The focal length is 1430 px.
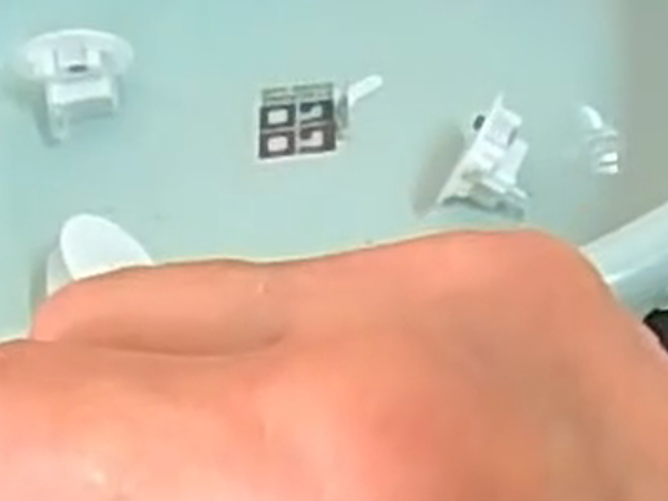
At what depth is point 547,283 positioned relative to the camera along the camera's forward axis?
0.13 meters

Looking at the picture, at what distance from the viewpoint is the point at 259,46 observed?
0.44 metres

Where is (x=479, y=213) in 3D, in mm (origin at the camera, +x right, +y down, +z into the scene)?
(39, -10, 381)

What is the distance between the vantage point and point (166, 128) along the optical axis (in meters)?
0.42

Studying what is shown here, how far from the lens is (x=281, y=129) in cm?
41.1

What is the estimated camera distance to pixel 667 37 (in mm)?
414

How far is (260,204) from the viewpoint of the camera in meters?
0.40

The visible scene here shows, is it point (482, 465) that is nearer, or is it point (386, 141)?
point (482, 465)

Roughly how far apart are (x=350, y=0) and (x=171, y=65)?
0.06 metres

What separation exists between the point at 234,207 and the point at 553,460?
0.924ft

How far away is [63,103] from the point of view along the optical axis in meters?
0.41

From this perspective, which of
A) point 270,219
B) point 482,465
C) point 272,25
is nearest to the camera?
point 482,465

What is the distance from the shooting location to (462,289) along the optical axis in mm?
129

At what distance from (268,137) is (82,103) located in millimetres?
54

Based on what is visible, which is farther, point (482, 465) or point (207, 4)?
point (207, 4)

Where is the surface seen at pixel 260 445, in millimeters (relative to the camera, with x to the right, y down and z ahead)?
(-6, 16, 118)

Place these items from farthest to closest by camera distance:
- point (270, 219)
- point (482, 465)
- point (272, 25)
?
point (272, 25) → point (270, 219) → point (482, 465)

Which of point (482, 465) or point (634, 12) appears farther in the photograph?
point (634, 12)

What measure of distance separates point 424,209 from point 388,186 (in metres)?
0.01

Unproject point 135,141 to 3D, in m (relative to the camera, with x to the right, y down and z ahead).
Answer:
(-0.057, -0.031, 0.416)

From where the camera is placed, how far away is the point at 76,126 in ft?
1.37

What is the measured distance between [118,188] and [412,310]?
28.7 cm
